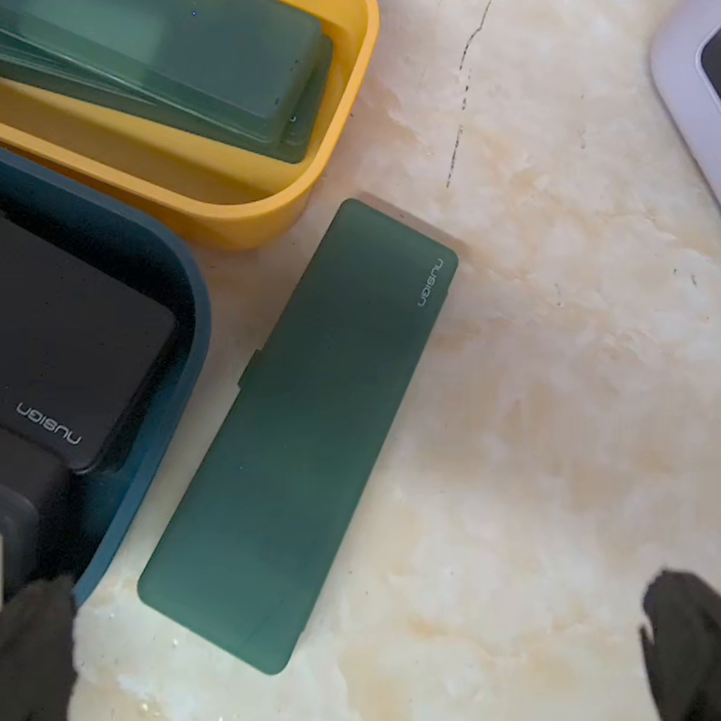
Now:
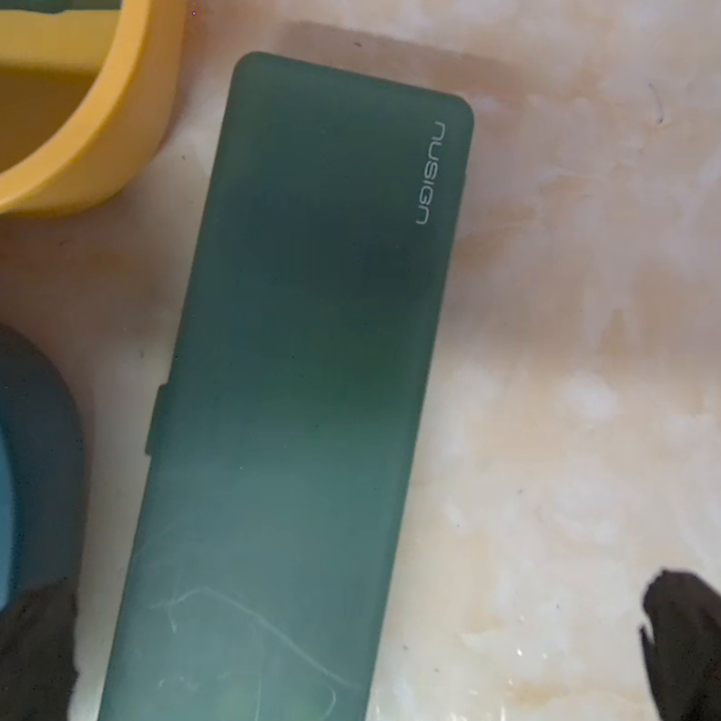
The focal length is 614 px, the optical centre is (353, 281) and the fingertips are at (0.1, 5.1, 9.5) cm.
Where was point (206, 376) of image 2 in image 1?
[283, 354]
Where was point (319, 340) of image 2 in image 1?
[348, 355]
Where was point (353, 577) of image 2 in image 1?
[335, 497]
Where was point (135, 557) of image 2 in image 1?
[213, 444]
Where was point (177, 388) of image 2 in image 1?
[265, 355]
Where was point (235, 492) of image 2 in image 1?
[281, 424]
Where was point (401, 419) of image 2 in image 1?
[380, 420]
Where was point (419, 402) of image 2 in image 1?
[392, 417]
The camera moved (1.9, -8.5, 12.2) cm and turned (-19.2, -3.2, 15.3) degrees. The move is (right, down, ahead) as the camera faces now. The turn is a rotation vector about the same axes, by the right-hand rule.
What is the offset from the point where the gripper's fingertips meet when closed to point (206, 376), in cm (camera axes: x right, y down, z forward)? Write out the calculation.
Same point in image 1: (283, 354)
Lens distortion: small
Without the rotation = (283, 354) rotated by (19.2, 3.2, -15.3) degrees = (311, 160)
Shift in y = 160 − 376 = -216 px
Pixels from centre = 160 − 281 = -121 px
Depth = (focal length × move down − pixels from centre × move ahead) ÷ shift = (614 × (-8.5) − (-121) × 12.2) ÷ (-216) = (-5219 − (-1476.2)) ÷ (-216) = -3742.8 ÷ (-216) = 17.3 cm
Right of the camera ≈ -4.2 cm
Down from the camera ≈ 2.5 cm
From the fingertips = (right, down, depth) − fingertips = (-4.2, 2.5, 17.3) − (0.1, 5.1, 9.5) = (-4.3, -2.6, 7.8) cm
Would closing now pinch that exact spot? no
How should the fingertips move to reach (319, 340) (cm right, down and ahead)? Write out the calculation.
Same point in image 1: (348, 355)
Lens distortion: small
Without the rotation = (348, 355) rotated by (19.2, 3.2, -15.3) degrees = (375, 143)
Shift in y = 143 − 340 = -197 px
Pixels from centre = 143 − 281 = -138 px
Depth = (focal length × move down − pixels from centre × move ahead) ÷ shift = (614 × (-8.5) − (-138) × 12.2) ÷ (-197) = (-5219 − (-1683.6)) ÷ (-197) = -3535.4 ÷ (-197) = 17.9 cm
Right of the camera = (x − centre x) × depth ÷ focal length = (319 − 353) × 17.9 ÷ 614 = -1.0 cm
Down from the camera = (y − centre y) × depth ÷ focal length = (340 − 281) × 17.9 ÷ 614 = 1.7 cm
From the fingertips = (right, down, depth) − fingertips = (-1.0, 1.7, 17.9) − (0.1, 5.1, 9.5) = (-1.1, -3.4, 8.4) cm
Would closing now pinch that exact spot? no
